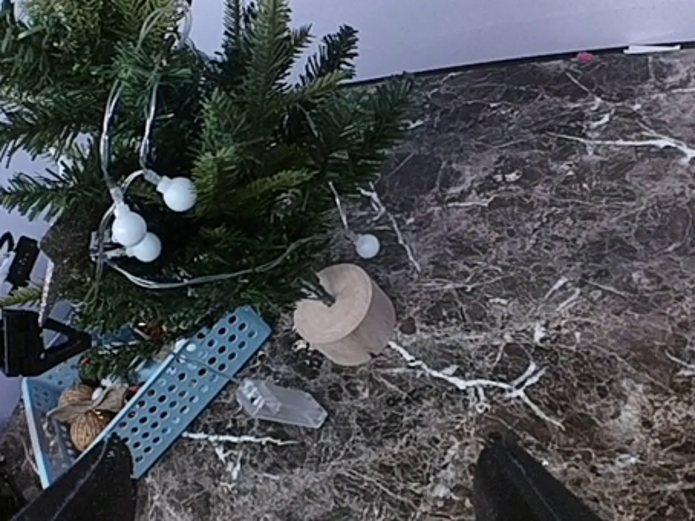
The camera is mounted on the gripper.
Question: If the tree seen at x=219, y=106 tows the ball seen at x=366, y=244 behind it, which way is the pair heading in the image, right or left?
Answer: Left.

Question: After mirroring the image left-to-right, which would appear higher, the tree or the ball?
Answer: The tree.

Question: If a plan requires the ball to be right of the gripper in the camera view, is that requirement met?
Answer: Yes.

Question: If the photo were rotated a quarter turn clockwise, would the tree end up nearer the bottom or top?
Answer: Top.

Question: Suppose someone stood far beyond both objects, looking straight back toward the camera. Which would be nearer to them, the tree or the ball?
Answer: The ball.

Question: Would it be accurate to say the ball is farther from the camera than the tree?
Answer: Yes.

